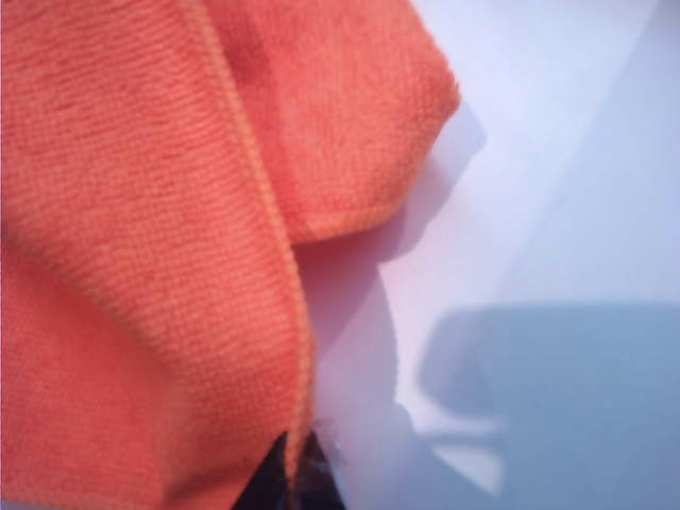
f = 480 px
Query: Please identify which of point (21,80) and point (451,406) is nearest the camera. Tell me briefly.
Result: For point (21,80) versus point (451,406), closer to the camera is point (21,80).
Query: Any idea how far point (21,80) is from point (206,449) (centimetres)? Tell me briefly.
Result: In the real scene, point (21,80) and point (206,449) are separated by 8.7 cm, point to point.
Query: I'm trying to tell which is farther from the camera, point (513,446) or point (200,71). Tell me briefly.
Result: Between point (513,446) and point (200,71), the one lying at greater depth is point (513,446).
Query: Depth reading at point (19,20) (centimetres)? Tell me briefly.
Result: The depth of point (19,20) is 9.5 cm.
Query: Camera distance of point (206,449) (centimetres)? Tell me briefly.
Result: In camera coordinates, point (206,449) has a depth of 11.1 cm.
Query: Depth estimate for point (572,174), please. (Unit: centimetres) Tell me briefly.
Result: Along the camera's viewing axis, point (572,174) is 13.2 cm out.
